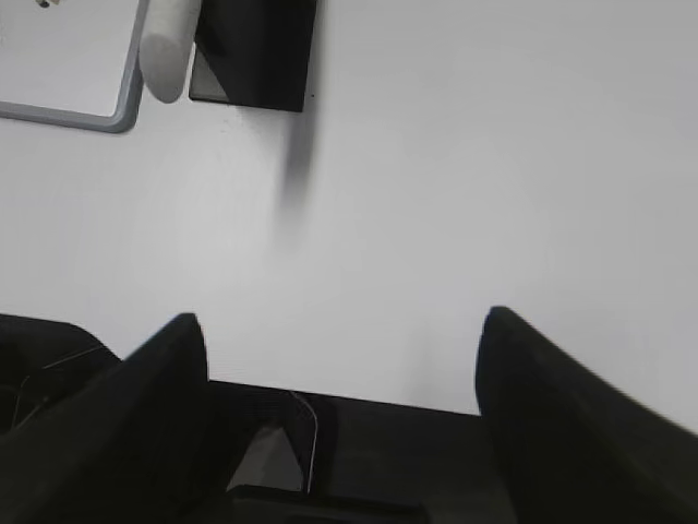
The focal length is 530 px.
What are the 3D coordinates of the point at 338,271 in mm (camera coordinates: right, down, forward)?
(-8, 20, 360)

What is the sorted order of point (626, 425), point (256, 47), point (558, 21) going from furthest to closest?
point (558, 21), point (256, 47), point (626, 425)

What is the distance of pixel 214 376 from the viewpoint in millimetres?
353

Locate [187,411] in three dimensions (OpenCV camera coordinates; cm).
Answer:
(-3.1, 3.2, 10.2)

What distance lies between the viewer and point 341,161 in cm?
36.8

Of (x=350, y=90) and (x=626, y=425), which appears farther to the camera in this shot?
(x=350, y=90)

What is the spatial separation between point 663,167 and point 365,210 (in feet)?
0.666

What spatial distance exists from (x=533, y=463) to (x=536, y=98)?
0.325 metres

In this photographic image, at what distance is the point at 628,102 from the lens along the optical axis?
37.0 cm

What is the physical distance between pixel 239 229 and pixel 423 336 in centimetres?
14.3

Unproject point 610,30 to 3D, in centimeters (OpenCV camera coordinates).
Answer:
(18.1, -14.8, 37.7)

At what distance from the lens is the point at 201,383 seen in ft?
0.364

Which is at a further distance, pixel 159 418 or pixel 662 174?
pixel 662 174

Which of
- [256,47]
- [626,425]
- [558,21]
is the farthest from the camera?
[558,21]

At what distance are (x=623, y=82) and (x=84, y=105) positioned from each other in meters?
0.371

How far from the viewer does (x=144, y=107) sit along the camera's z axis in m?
0.375

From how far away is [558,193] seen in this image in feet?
1.192

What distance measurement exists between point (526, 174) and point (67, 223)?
12.34 inches

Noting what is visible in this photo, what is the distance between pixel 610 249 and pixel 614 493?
32.2 centimetres

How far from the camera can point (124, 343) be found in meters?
0.356

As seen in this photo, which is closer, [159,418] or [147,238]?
[159,418]

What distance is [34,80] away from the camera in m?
0.373

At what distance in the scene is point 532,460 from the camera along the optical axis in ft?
0.305
